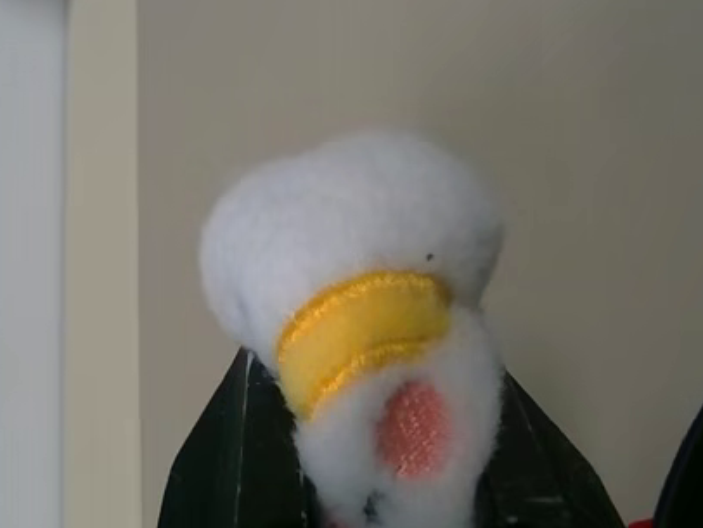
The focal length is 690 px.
Question: Work out how far the plush toy at pixel column 367, row 366 is from the camera's viewpoint. Answer in inches.
Answer: 2 inches

Question: I'd like to know which is nearer the camera: pixel column 412, row 187 or pixel column 71, row 116.
Answer: Pixel column 412, row 187

Question: Is distance camera to the white fluffy charm at pixel column 350, row 238 smaller than 4 inches?
Answer: Yep

Question: Please tell me the depth of pixel column 264, row 366 as seen from the camera. Answer in inches.
Answer: 3 inches

